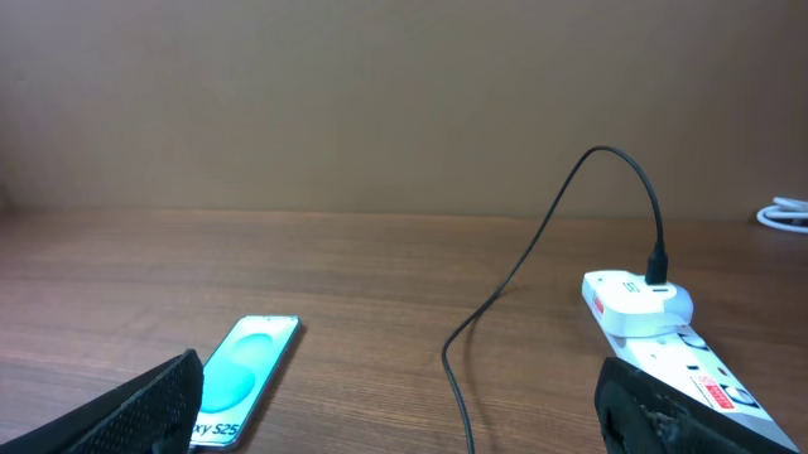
Operator: The phone at (248, 355) on the left side of the tool?
Robot: Yep
Operator: Approach-axis distance from fingertips to the phone at (248, 355), please. In cm, please.
Robot: 22.0
